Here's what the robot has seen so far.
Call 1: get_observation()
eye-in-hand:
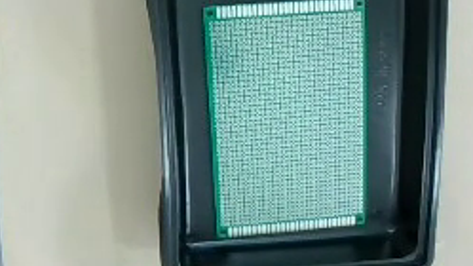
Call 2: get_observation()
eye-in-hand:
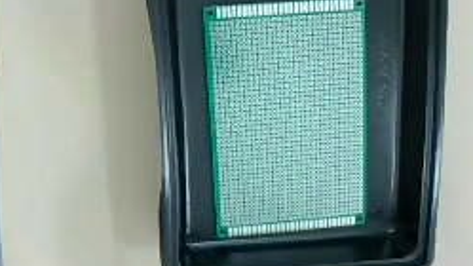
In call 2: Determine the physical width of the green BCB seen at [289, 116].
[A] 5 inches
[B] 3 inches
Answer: B
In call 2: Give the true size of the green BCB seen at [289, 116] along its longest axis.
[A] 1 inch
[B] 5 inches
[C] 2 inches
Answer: B
